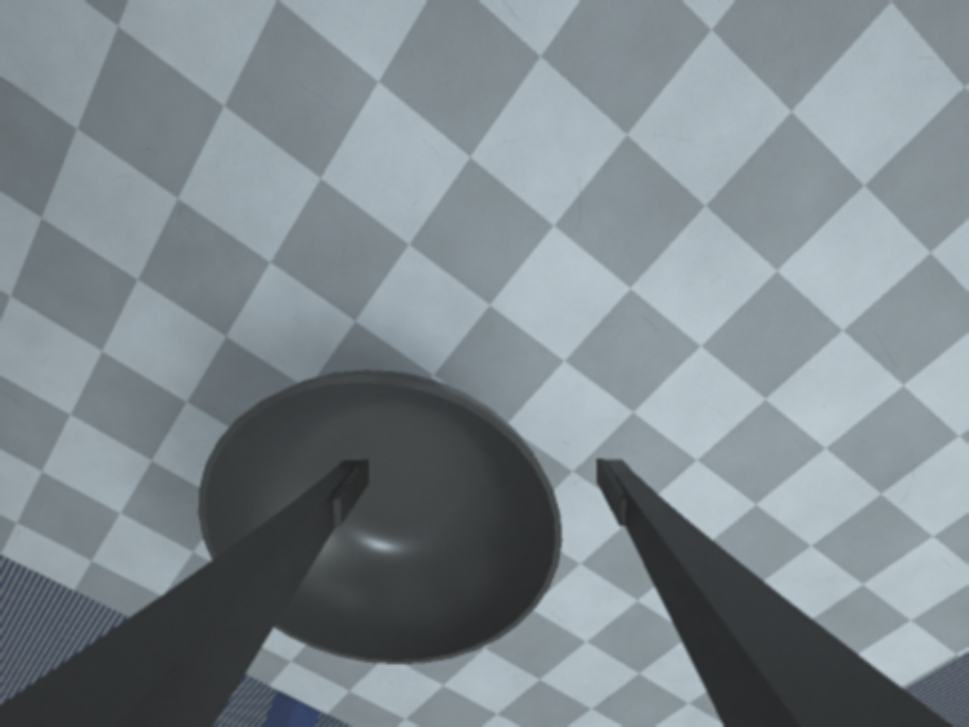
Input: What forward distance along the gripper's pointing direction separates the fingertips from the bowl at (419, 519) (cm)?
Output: 9.6
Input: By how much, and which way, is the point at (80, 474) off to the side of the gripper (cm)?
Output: left by 21.9
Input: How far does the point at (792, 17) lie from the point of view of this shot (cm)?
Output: 18.8
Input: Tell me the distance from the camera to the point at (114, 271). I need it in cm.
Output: 23.4
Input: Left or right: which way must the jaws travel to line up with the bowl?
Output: left
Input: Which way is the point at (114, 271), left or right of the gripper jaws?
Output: left
